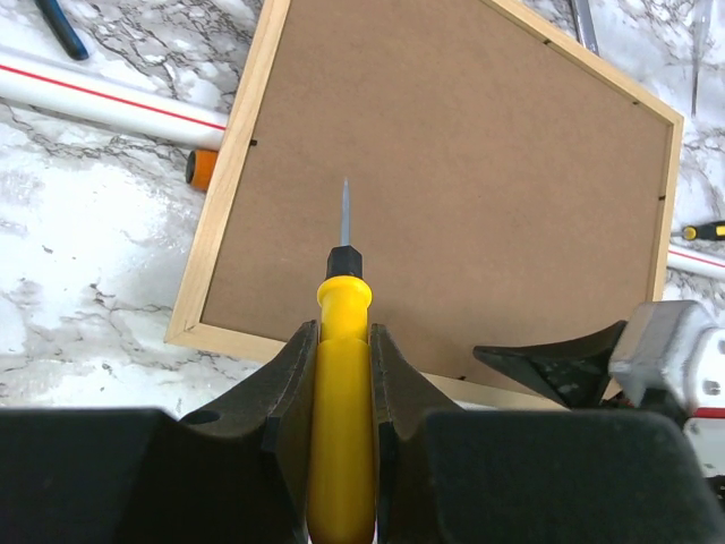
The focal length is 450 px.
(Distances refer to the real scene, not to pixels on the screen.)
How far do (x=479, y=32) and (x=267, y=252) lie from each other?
0.248 meters

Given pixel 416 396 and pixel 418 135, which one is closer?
pixel 416 396

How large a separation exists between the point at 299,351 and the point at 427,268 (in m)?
0.237

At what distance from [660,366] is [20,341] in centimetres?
33.9

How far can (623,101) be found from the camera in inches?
16.56

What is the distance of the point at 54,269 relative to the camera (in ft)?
0.897

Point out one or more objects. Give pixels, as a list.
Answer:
- yellow-handled screwdriver [343, 387]

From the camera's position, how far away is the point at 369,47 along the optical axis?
0.312 metres

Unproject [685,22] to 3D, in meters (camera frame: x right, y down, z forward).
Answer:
(0.366, -0.292, 0.503)

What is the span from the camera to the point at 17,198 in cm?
26.3

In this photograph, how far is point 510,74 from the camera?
14.36 inches

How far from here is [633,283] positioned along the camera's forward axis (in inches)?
17.68

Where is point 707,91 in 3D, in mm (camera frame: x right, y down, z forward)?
(410, -224, 528)

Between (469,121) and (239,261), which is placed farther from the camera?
(469,121)

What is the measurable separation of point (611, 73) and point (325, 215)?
1.035 ft

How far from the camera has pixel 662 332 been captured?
17.7 centimetres

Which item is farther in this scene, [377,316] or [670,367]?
[377,316]

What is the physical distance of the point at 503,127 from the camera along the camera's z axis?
0.360 metres
